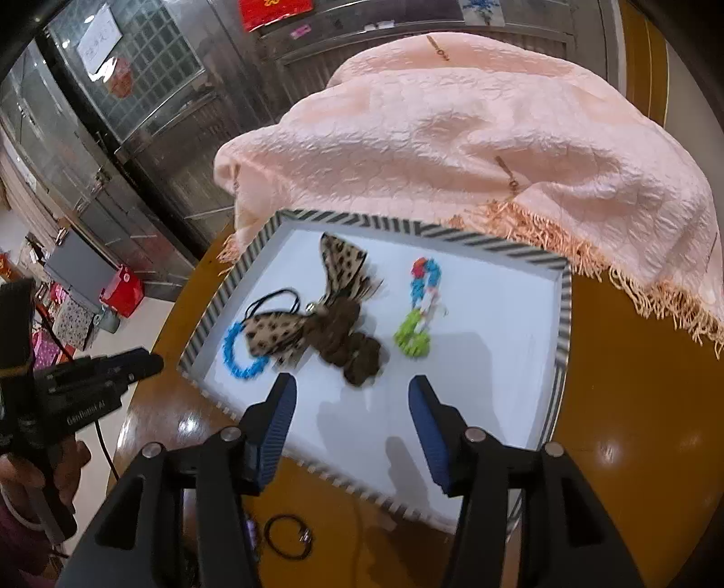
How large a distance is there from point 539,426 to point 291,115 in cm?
45.2

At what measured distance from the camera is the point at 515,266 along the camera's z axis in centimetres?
22.6

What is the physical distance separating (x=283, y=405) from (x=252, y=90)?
73.8cm

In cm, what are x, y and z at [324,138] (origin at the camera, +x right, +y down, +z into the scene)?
(-2.9, -19.8, 27.8)

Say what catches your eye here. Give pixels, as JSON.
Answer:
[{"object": "thin black ring", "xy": [288, 537]}]

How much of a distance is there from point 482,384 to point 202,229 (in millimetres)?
1338

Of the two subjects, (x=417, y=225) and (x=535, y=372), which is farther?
(x=417, y=225)

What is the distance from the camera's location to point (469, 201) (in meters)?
0.292

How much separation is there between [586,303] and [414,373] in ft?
0.608

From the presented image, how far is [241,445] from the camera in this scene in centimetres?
7.1

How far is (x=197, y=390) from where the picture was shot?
0.277 metres

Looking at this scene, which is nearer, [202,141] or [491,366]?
[491,366]

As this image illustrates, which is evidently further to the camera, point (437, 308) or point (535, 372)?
point (437, 308)

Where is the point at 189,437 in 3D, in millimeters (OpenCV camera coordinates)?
(-179, 143, 248)

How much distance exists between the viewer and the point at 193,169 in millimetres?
806

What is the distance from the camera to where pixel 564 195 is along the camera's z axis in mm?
212

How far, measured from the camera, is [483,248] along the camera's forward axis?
231 millimetres

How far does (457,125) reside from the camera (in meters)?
0.249
